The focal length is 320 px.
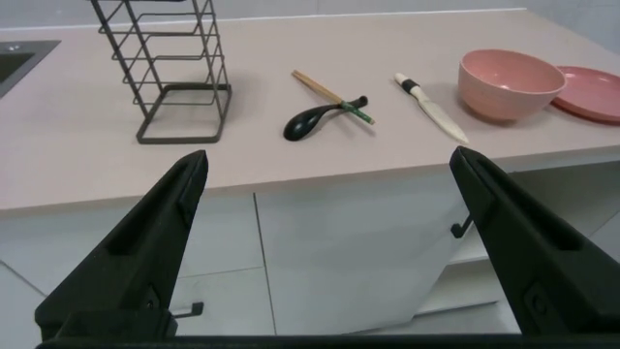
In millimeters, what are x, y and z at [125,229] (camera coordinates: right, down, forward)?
(-49, 14, 85)

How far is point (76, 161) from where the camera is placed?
42.2 centimetres

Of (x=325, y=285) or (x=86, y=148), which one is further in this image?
(x=325, y=285)

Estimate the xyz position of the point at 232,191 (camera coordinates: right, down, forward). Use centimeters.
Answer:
(-9.4, 1.6, 39.3)

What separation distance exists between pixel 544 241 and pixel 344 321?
0.829 m

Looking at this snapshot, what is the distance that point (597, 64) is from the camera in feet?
2.212

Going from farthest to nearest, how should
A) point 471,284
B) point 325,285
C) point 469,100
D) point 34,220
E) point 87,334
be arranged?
point 471,284 > point 325,285 > point 469,100 > point 34,220 > point 87,334

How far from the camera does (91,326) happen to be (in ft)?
0.204

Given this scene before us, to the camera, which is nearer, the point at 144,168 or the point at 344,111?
the point at 144,168

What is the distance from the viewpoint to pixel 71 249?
17.56 inches

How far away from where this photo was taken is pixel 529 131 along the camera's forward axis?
0.485m

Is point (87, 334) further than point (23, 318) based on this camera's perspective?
No

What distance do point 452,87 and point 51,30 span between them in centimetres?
92.7

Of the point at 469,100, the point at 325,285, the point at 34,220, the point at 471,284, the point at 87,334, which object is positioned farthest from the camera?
the point at 471,284

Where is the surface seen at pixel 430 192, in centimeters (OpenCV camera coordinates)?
(18.4, 2.1, 48.2)

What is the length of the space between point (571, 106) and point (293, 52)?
1.691ft

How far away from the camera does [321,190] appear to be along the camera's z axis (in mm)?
435

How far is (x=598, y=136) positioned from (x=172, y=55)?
77.4 cm

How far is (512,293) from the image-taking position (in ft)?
0.302

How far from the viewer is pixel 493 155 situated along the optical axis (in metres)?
0.439

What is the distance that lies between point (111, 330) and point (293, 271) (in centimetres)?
55.0

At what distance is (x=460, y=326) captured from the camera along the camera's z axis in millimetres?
1013

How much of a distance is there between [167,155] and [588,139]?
2.017 ft
